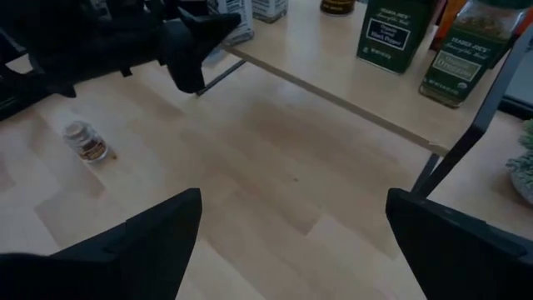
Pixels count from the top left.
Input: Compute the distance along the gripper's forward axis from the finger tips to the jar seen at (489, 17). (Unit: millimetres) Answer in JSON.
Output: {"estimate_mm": 134}
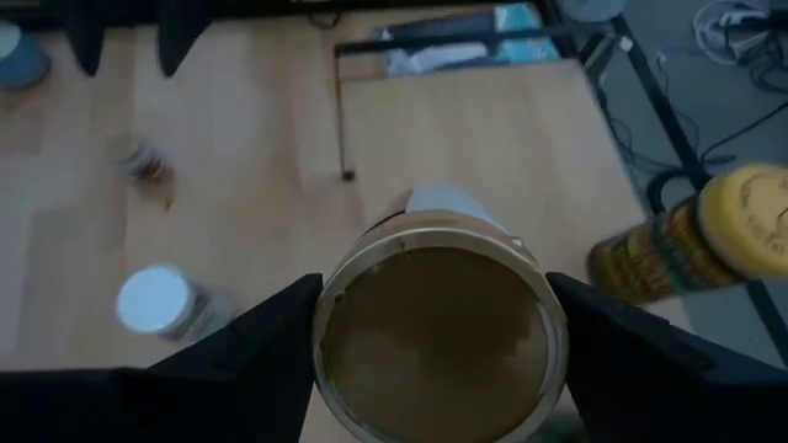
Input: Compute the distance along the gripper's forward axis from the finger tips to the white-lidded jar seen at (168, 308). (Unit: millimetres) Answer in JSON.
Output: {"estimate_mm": 132}
